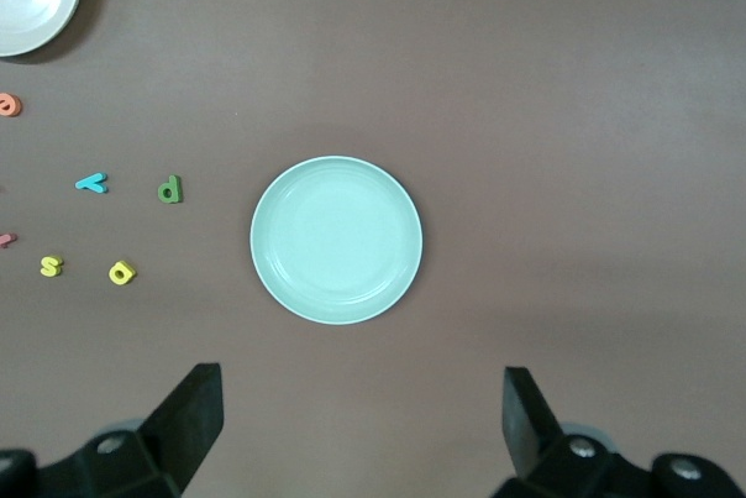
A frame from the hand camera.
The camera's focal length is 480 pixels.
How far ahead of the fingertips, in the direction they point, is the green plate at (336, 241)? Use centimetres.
40.8 centimetres.
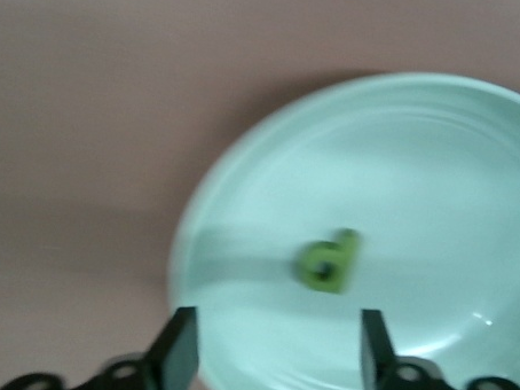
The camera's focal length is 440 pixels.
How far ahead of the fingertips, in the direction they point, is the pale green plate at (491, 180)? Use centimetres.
4.2 centimetres.
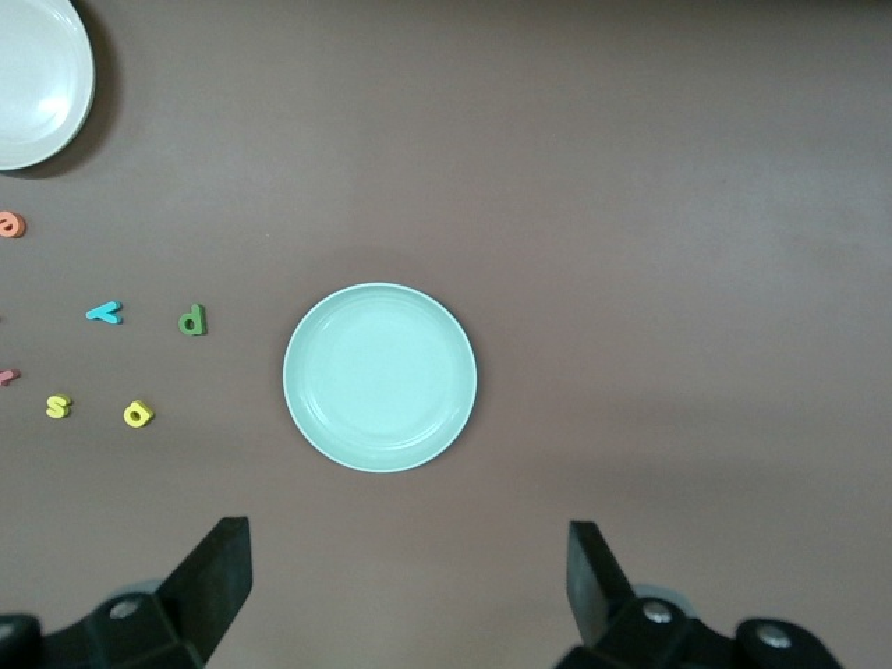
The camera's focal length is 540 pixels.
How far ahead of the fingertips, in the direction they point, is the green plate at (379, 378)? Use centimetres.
40.9 centimetres.
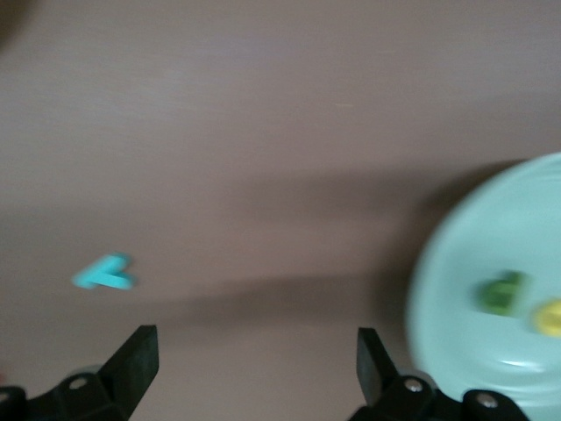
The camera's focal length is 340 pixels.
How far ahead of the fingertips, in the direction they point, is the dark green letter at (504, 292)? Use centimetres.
6.4 centimetres.
